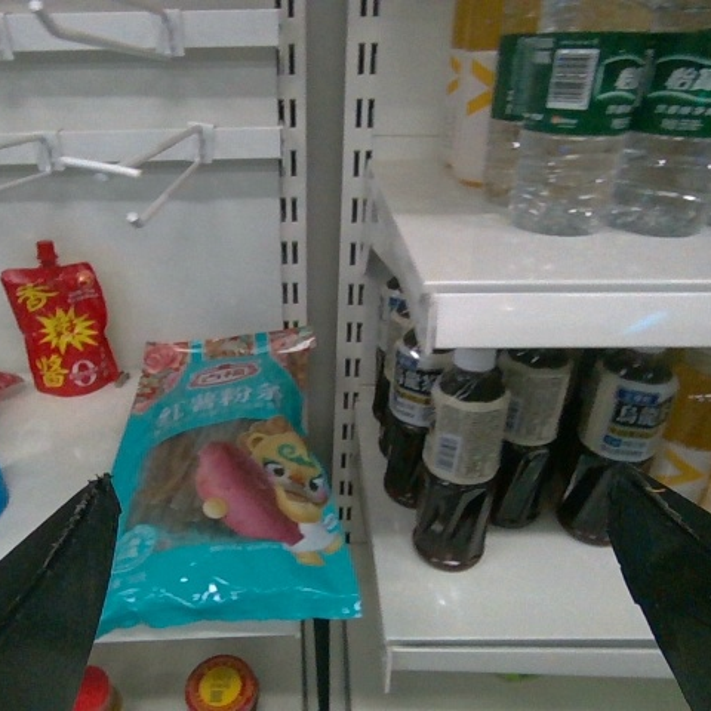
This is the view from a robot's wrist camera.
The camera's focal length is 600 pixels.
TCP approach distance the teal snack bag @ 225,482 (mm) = 292
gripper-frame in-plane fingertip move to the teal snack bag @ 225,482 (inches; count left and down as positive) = [+2.8, +9.9]
